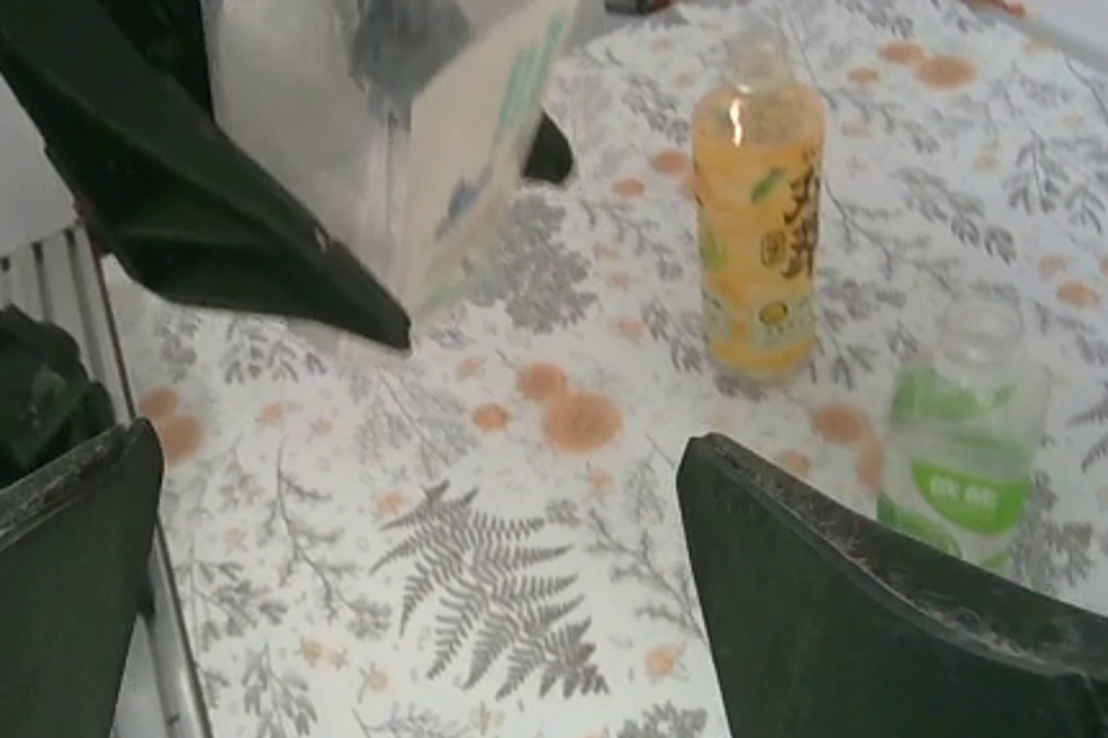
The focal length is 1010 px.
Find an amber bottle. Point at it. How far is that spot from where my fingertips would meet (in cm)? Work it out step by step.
Where the fingertips would meet: pixel (417, 450), depth: about 14.9 cm
Amber bottle: pixel (757, 199), depth: about 48.3 cm
Forward = object depth - fingertip depth = 48.3 - 14.9 = 33.4 cm
Right of the fingertips: about 15.8 cm
Down from the fingertips: about -7.7 cm
Distance = sqrt(forward^2 + right^2 + down^2) = sqrt(33.4^2 + 15.8^2 + (-7.7)^2) = 37.7 cm
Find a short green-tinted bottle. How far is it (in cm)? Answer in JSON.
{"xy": [962, 430], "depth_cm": 40.0}
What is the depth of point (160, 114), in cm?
21.5
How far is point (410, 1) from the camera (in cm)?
16.5
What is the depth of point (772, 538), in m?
0.108
